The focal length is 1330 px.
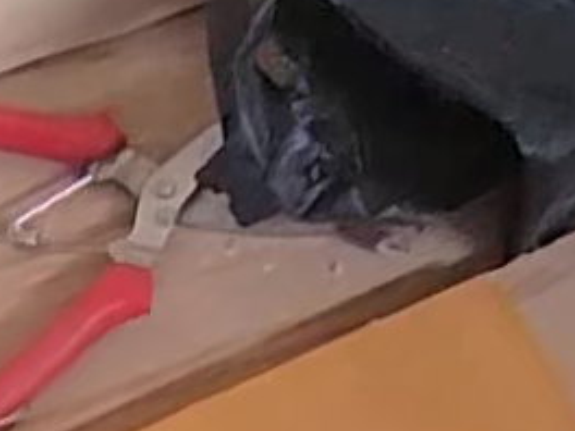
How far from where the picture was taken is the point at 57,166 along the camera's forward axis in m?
0.503

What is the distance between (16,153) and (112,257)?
60mm

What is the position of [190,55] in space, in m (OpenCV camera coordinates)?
(-0.038, -0.063, 0.528)

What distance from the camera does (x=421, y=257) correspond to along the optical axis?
18.15 inches

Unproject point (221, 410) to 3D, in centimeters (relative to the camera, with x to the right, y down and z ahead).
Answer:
(-2.1, 6.3, 43.3)

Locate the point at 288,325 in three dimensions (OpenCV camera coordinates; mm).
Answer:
(1, 38, 465)

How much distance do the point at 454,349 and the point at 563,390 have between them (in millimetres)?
37

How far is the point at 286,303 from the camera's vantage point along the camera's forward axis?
46.8cm

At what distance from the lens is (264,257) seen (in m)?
0.477

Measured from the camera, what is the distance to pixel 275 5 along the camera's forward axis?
424mm

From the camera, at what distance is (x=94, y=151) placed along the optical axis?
1.642 feet

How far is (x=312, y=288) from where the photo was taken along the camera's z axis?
469mm

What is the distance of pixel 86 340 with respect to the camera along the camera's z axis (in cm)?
46.3

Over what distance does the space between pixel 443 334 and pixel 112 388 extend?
11.4 cm

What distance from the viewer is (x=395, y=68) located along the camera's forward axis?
41.6cm

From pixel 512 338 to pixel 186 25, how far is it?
0.616ft
